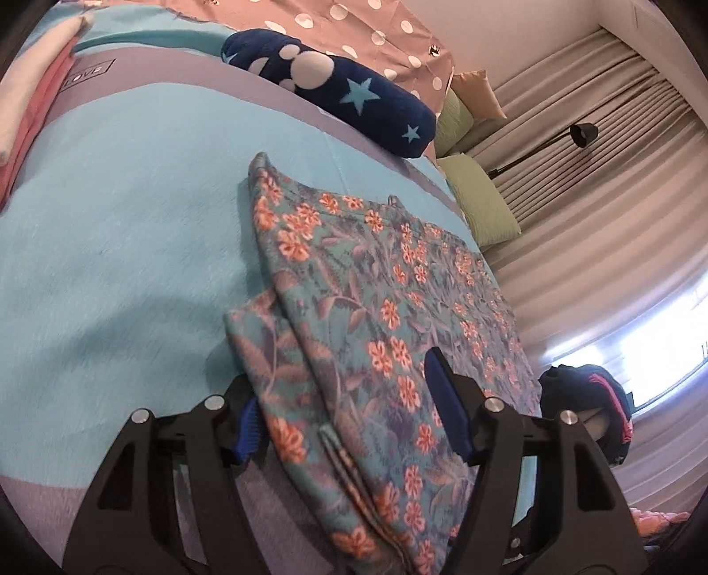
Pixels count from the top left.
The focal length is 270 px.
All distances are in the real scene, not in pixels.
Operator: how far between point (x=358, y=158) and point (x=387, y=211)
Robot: 8.5 cm
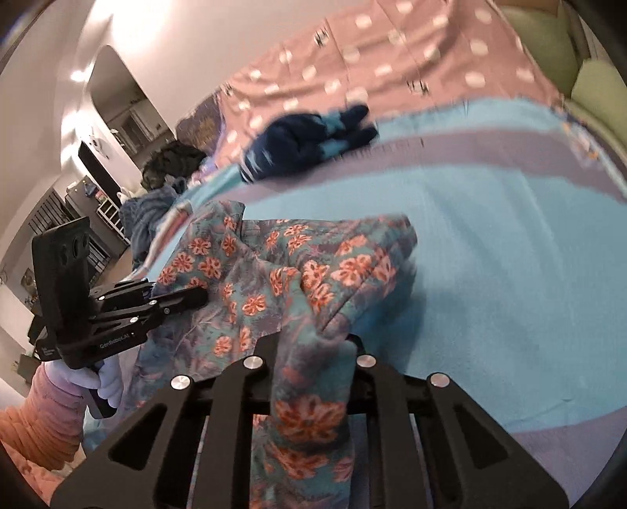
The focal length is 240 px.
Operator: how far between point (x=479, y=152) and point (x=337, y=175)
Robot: 18.2 cm
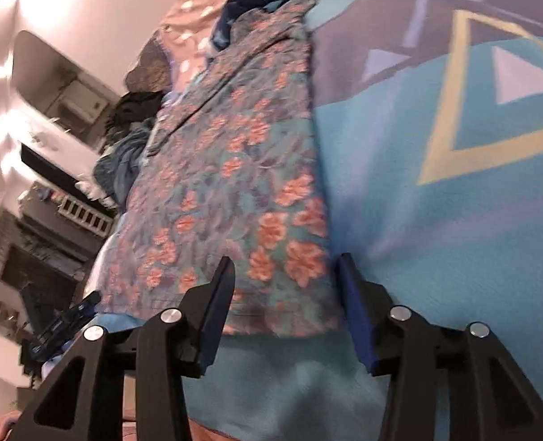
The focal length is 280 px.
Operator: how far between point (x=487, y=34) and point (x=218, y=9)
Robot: 132.2 cm
